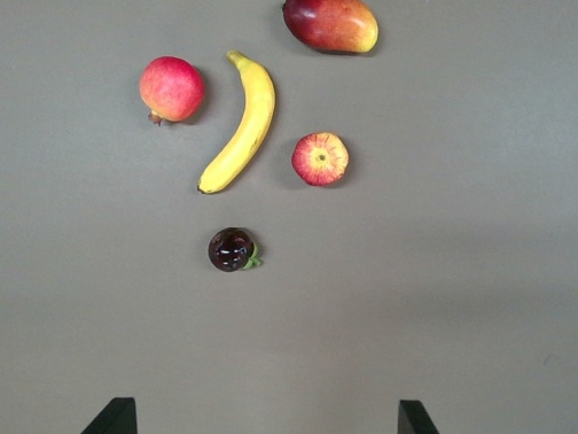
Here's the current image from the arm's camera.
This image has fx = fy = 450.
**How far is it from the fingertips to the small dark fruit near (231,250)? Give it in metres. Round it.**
The small dark fruit near (231,250) is 0.44 metres away.

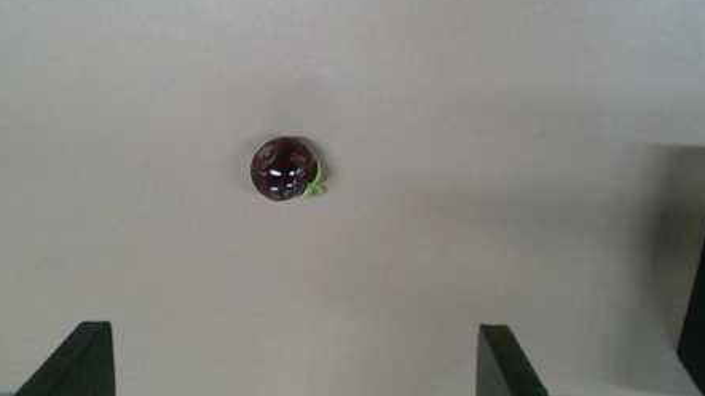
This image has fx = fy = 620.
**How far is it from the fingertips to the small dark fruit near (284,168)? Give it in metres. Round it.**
The small dark fruit near (284,168) is 0.41 metres away.

